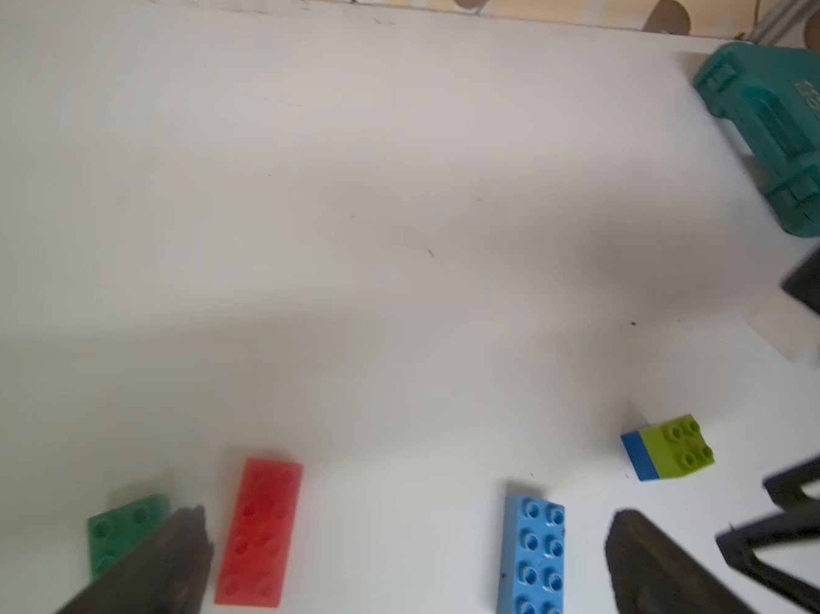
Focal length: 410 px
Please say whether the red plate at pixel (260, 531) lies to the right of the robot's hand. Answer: Nope.
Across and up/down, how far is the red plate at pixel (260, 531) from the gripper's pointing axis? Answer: 7.7 cm left; 11.1 cm down.
